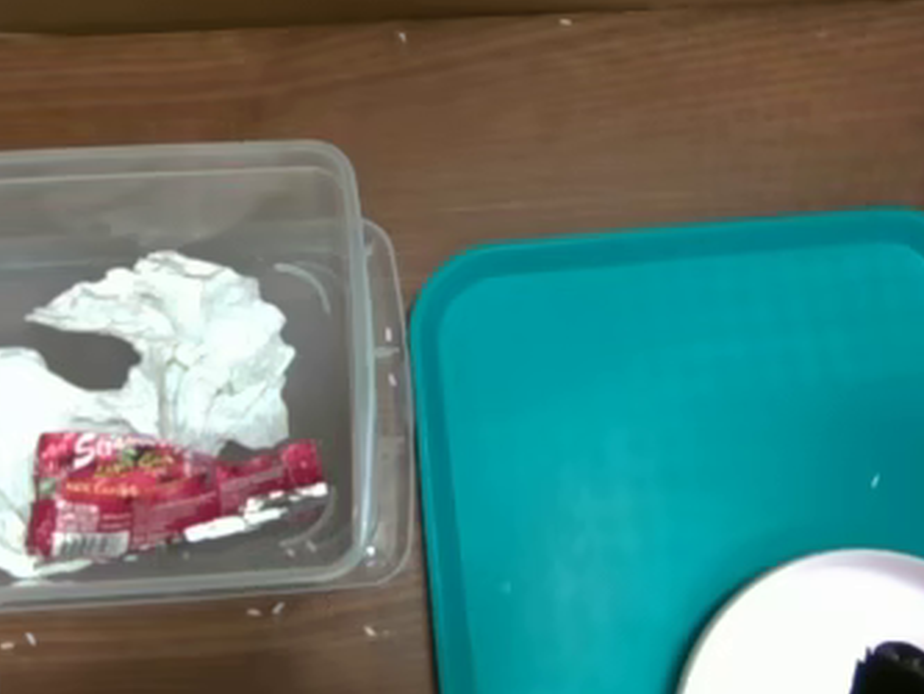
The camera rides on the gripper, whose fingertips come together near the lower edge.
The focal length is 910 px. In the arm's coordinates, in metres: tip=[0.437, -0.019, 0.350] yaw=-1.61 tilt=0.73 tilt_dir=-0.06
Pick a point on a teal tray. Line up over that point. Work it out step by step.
Teal tray: at (720, 401)
Where the gripper would land: (410, 627)
Error right in the image ≈ 0.158 m
Error up in the image ≈ 0.112 m
Image right, in the arm's axes = (cos(yaw), sin(yaw)) = (cos(-1.61), sin(-1.61)) = (-0.039, -0.999)
Image up, in the arm's axes = (-sin(yaw), cos(yaw)) = (0.999, -0.039)
Move = error right × image right + error up × image up = 0.158 × (-0.039, -0.999) + 0.112 × (0.999, -0.039) = (0.106, -0.162) m
New position = tip + move = (0.437, -0.019) + (0.106, -0.162) = (0.543, -0.181) m
Distance to move = √(0.106² + (-0.162)²) = 0.194 m
Lined up before moving (within 0.02 m)? 0.194 ≥ 0.02, so no
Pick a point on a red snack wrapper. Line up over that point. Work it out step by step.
Red snack wrapper: at (134, 492)
Where the gripper would land: (410, 627)
Error right in the image ≈ -0.127 m
Error up in the image ≈ 0.059 m
Image right, in the arm's axes = (cos(yaw), sin(yaw)) = (cos(-1.61), sin(-1.61)) = (-0.039, -0.999)
Image up, in the arm's axes = (-sin(yaw), cos(yaw)) = (0.999, -0.039)
Move = error right × image right + error up × image up = -0.127 × (-0.039, -0.999) + 0.059 × (0.999, -0.039) = (0.064, 0.125) m
New position = tip + move = (0.437, -0.019) + (0.064, 0.125) = (0.501, 0.106) m
Distance to move = √(0.064² + 0.125²) = 0.140 m
Lined up before moving (within 0.02 m)? 0.140 ≥ 0.02, so no
